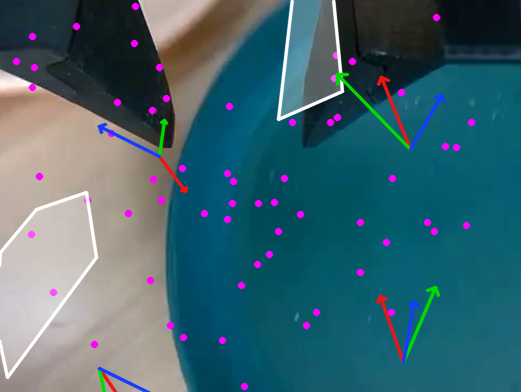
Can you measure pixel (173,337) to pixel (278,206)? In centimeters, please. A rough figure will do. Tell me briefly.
The estimated distance from pixel (278,206) to pixel (173,337) is 6 centimetres.
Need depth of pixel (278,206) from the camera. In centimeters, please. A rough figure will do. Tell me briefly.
The range from the camera to pixel (278,206) is 13 centimetres.
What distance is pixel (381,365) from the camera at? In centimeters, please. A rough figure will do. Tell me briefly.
The range from the camera to pixel (381,365) is 12 centimetres.
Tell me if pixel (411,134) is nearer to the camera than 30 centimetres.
Yes
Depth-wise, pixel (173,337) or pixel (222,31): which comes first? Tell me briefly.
Between pixel (222,31) and pixel (173,337), the nearer to the camera turns out to be pixel (173,337).
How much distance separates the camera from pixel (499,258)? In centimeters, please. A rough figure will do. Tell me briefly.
Pixel (499,258) lies at roughly 13 centimetres from the camera.
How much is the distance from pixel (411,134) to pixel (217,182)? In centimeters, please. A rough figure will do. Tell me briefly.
The distance of pixel (411,134) from pixel (217,182) is about 8 centimetres.
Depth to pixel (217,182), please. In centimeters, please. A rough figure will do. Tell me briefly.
The distance between the lens and pixel (217,182) is 13 centimetres.
